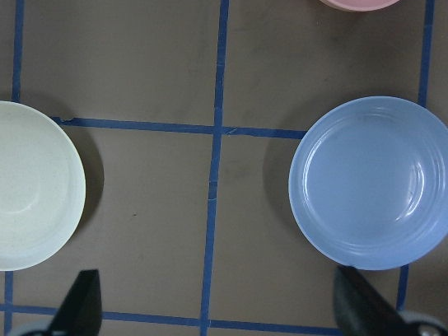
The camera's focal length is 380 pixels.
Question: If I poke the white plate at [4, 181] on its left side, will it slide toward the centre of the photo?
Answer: yes

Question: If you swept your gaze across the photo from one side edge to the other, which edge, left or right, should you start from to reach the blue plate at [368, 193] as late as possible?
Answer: left

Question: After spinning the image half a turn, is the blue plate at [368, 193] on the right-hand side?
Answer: no

